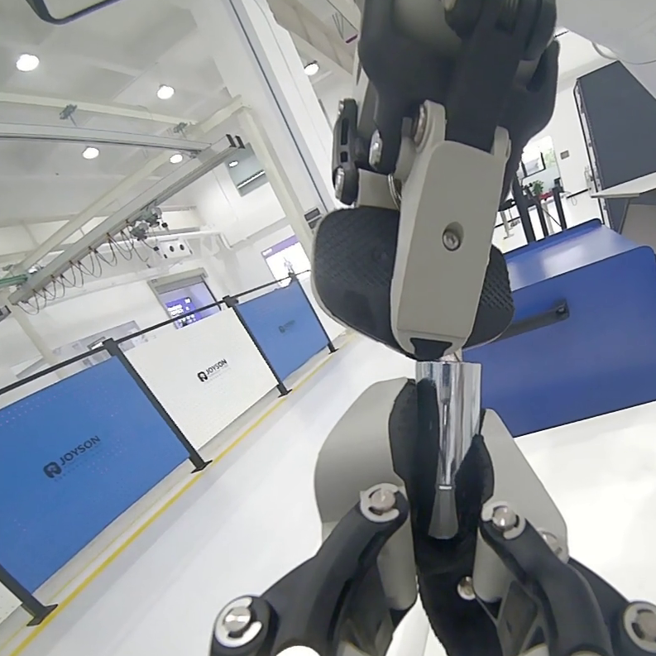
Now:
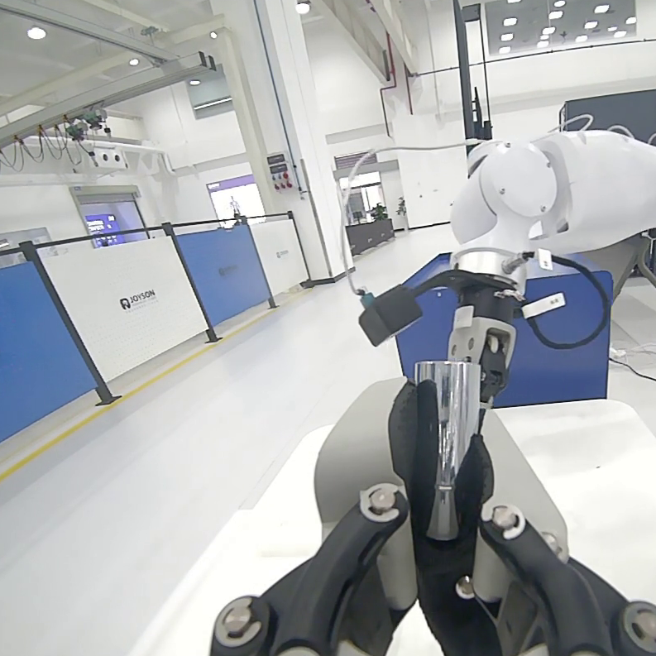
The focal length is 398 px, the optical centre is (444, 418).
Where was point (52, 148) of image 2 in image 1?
[122, 251]
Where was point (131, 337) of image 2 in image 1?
[212, 405]
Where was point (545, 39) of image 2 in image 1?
hidden
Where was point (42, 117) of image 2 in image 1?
[108, 226]
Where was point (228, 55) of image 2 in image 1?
[252, 131]
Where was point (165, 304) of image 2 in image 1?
[237, 369]
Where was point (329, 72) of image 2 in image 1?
hidden
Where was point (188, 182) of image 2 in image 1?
[245, 254]
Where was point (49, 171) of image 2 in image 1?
[127, 271]
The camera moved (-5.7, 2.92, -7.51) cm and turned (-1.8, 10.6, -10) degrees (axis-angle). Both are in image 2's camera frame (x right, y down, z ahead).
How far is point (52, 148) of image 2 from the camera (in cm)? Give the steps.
Match in image 1: (122, 251)
Lens distortion: too large to triangulate
Estimated depth ≈ 438.7 cm
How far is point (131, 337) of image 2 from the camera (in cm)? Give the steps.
Match in image 1: (212, 405)
Lens distortion: too large to triangulate
Estimated depth ≈ 323.0 cm
